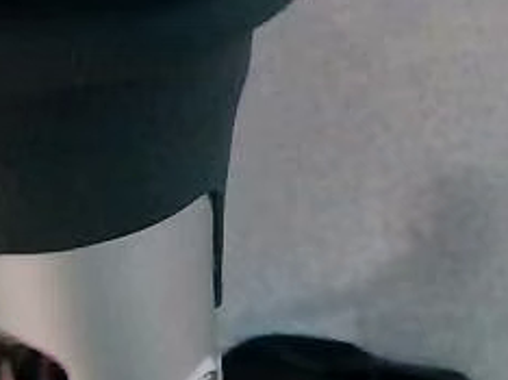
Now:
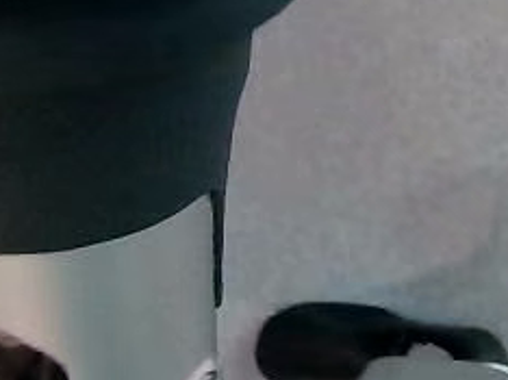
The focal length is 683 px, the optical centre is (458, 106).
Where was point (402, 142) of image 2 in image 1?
[382, 167]
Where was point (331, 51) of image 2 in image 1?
[311, 67]
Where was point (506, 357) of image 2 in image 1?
out of view
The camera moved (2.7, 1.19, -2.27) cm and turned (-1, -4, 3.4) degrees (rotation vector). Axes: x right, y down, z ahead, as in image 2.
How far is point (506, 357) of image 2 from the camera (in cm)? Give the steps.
Match in image 1: out of view, so can't triangulate
Depth by eye: about 53.5 cm
